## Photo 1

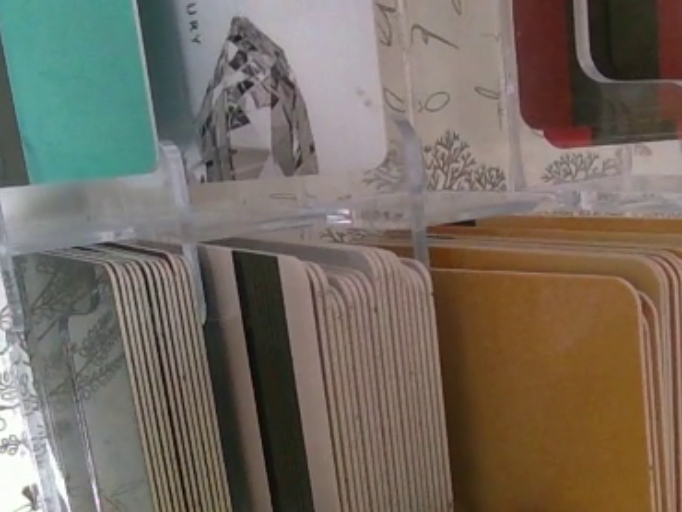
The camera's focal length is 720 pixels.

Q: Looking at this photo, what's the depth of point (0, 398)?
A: Looks like 143 mm.
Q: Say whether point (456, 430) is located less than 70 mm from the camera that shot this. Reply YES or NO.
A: NO.
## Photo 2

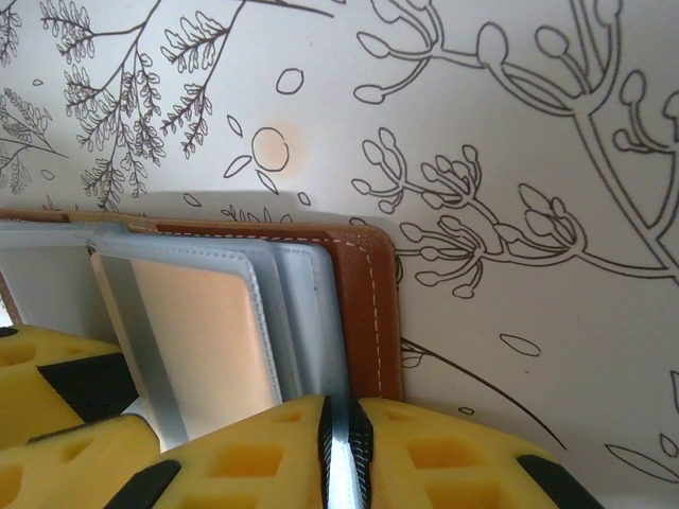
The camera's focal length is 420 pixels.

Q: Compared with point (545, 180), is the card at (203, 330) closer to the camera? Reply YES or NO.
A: NO.
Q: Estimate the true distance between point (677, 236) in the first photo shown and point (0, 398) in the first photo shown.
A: Around 126 mm, point to point.
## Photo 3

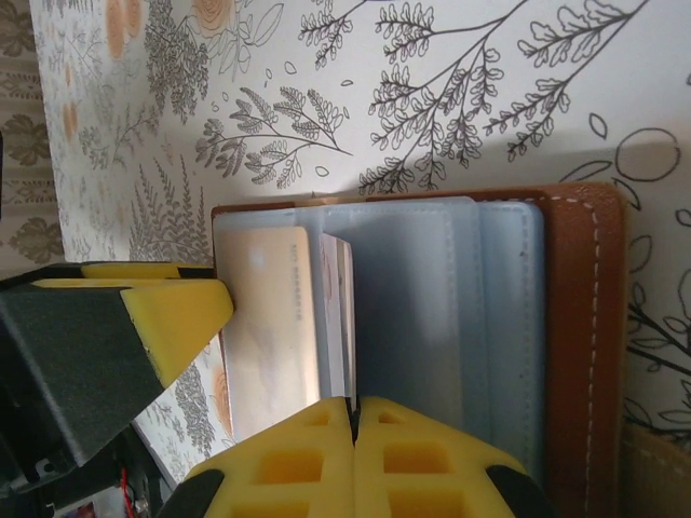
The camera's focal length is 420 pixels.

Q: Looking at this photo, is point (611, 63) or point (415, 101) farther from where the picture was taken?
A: Point (415, 101) is further away.
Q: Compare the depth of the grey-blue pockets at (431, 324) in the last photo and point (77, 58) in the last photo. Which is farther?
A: Probably point (77, 58) in the last photo.
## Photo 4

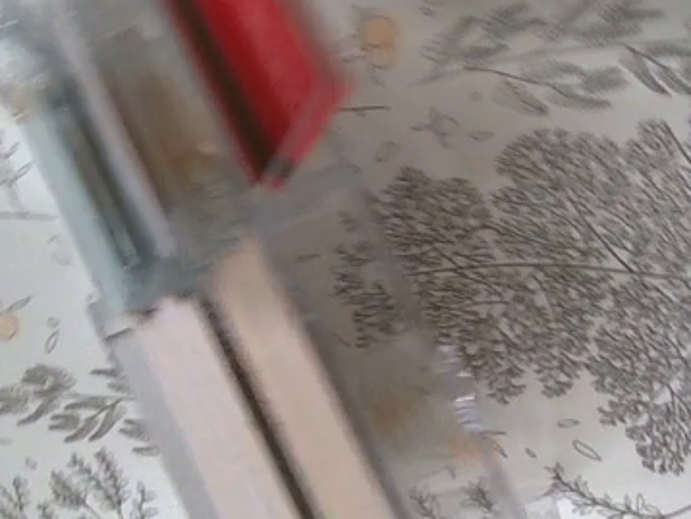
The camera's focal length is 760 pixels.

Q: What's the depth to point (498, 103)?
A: The depth is 230 mm.
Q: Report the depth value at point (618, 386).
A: Depth: 223 mm.
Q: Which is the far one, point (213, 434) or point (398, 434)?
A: The more distant is point (398, 434).
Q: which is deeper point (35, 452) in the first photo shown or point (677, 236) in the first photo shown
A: It's point (35, 452) in the first photo shown.
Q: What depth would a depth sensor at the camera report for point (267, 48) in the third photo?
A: Close to 146 mm.
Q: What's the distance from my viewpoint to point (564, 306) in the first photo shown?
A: 81 mm.
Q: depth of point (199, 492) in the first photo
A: Somewhere near 95 mm.
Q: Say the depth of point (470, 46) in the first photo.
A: Roughly 172 mm from the viewpoint.
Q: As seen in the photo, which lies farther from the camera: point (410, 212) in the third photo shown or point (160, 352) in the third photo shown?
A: I think point (160, 352) in the third photo shown.
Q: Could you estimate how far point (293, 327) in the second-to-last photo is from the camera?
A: I'd say 143 mm.
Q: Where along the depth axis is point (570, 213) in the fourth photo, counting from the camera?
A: Point (570, 213) in the fourth photo sits about 226 mm away.
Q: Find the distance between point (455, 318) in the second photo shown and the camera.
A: 76 mm, roughly.
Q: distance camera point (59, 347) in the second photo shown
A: It's 116 mm away.
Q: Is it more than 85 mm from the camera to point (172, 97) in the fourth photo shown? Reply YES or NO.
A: YES.
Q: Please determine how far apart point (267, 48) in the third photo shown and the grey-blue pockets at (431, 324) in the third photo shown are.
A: Around 113 mm, point to point.
